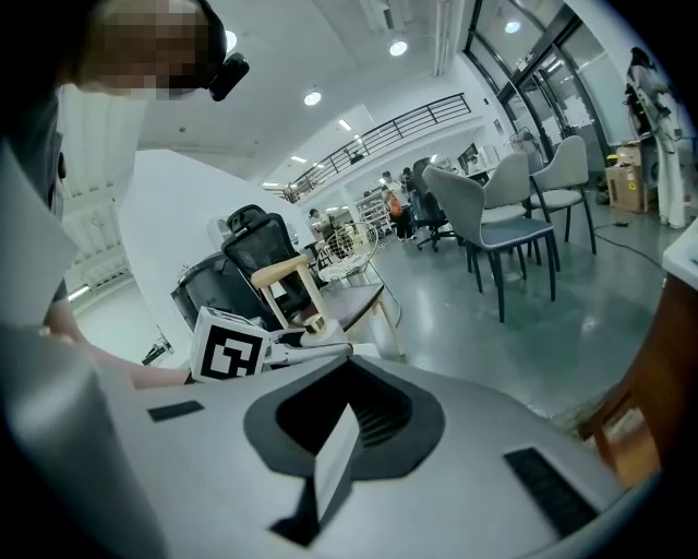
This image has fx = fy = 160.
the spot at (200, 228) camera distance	2.07 m
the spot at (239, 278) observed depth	1.37 m
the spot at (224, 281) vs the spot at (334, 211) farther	the spot at (334, 211)
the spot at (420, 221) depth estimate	2.03 m
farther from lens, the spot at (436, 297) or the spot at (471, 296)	the spot at (436, 297)
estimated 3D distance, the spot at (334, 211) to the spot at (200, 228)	4.53 m
